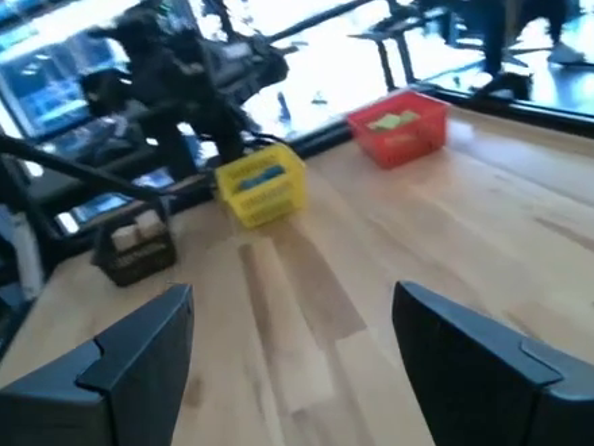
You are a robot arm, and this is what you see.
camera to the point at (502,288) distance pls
14.2 in
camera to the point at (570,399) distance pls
2.3 in
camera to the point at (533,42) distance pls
115.5 in
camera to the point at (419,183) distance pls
22.0 in
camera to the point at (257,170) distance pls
27.7 in
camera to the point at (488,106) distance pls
26.4 in
